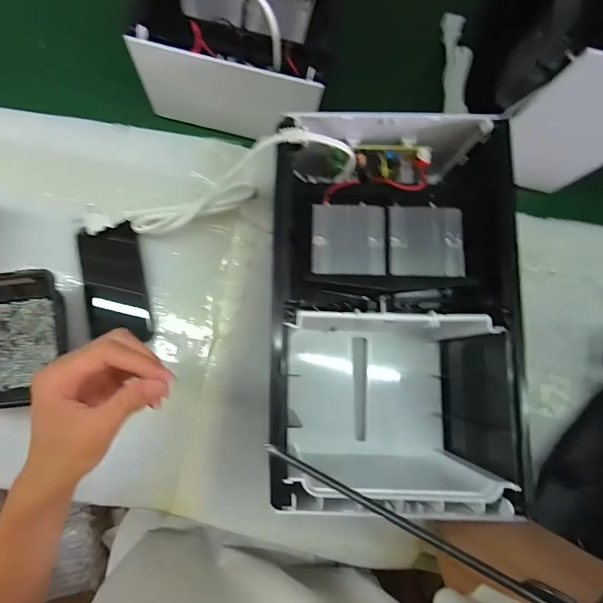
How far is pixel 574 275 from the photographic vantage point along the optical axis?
1.719 ft

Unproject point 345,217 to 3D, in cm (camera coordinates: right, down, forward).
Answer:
(3.8, -7.8, 38.0)

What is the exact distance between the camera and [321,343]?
1.530ft

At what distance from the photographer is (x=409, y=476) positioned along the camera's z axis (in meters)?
0.418

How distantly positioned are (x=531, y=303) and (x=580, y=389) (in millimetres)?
117

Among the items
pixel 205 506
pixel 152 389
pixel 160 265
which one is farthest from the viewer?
pixel 160 265

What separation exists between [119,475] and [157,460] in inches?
1.70

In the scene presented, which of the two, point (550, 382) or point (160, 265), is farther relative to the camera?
point (550, 382)

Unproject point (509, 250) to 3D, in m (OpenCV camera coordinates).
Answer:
(0.172, -0.042, 0.356)

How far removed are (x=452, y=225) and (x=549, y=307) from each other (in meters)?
0.243

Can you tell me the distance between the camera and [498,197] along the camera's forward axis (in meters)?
0.378

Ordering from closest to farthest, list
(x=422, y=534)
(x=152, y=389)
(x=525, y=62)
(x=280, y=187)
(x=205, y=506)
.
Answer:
1. (x=422, y=534)
2. (x=152, y=389)
3. (x=280, y=187)
4. (x=205, y=506)
5. (x=525, y=62)

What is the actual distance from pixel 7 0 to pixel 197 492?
1.048 metres

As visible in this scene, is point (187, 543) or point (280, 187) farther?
point (187, 543)

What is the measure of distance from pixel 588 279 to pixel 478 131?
0.258 meters

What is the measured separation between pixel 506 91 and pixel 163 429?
0.579m

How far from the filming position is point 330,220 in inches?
14.88

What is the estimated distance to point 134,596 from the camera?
33.2 cm

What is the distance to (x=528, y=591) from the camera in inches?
6.70

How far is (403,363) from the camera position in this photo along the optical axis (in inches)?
18.44

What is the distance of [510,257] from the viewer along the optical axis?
1.165ft

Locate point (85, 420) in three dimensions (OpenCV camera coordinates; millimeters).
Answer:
(-146, 80, 241)

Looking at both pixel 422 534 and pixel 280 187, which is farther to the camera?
pixel 280 187
